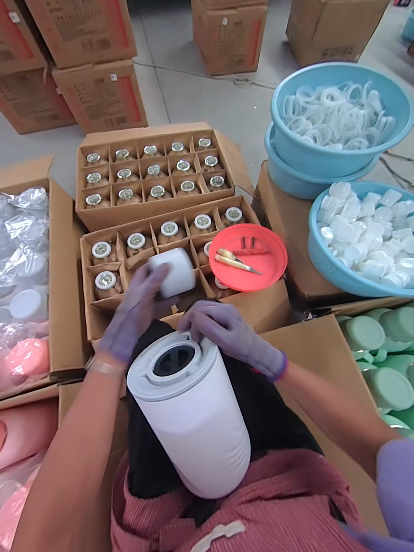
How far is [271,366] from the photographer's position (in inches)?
11.62

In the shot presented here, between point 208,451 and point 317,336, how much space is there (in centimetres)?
37.4

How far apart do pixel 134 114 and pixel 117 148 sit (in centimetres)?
54.5

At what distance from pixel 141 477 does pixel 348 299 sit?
0.629 m

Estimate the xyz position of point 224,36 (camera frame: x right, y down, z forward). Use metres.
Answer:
(0.118, -1.582, 1.359)

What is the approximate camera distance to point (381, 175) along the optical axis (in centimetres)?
112.2

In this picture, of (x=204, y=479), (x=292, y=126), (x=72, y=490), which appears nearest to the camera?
(x=72, y=490)

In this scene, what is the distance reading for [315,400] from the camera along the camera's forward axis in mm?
292

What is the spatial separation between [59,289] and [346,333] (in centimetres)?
79.8

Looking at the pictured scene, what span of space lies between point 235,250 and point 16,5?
1351mm

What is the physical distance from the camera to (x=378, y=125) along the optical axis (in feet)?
1.928

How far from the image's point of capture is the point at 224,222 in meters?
0.765

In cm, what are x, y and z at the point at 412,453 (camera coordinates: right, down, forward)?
(22.0, 18.9, 22.0)

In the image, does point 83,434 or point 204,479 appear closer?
point 83,434

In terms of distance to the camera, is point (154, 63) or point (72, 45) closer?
point (72, 45)

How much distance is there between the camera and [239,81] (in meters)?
1.536

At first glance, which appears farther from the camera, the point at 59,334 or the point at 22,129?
the point at 22,129

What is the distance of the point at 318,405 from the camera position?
292mm

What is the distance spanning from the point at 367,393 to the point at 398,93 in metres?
0.765

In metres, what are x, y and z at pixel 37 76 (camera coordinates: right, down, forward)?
(-0.863, -1.016, 1.050)

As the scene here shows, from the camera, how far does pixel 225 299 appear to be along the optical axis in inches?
24.40

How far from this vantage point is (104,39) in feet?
3.154

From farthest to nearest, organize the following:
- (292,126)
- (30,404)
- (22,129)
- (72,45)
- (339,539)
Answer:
(22,129)
(72,45)
(292,126)
(30,404)
(339,539)
